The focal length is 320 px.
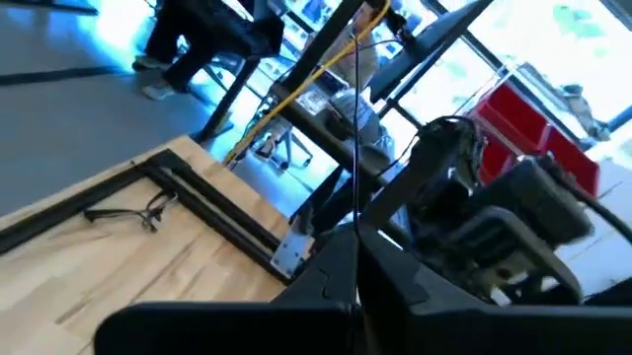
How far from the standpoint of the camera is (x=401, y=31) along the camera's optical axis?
3.708 ft

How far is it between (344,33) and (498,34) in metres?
2.785

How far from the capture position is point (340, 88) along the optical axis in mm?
1249

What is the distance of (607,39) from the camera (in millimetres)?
2719

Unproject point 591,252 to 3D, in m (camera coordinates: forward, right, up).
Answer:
(2.561, 2.206, -0.584)

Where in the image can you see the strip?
[355, 118]

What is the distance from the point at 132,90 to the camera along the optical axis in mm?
2174

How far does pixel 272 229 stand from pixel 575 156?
292.2 centimetres

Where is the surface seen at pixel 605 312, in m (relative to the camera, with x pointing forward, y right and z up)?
(0.034, 0.031, -0.014)

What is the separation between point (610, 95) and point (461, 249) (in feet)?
12.278

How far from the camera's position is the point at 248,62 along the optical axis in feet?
6.480

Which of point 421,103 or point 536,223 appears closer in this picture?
point 536,223

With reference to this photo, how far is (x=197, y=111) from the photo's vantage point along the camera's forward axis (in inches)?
97.31

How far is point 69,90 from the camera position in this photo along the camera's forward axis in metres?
1.808

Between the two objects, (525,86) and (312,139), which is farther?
(525,86)

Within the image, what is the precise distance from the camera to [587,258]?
2562mm

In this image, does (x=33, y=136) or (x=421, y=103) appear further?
(x=421, y=103)

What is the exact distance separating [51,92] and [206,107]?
1.029m
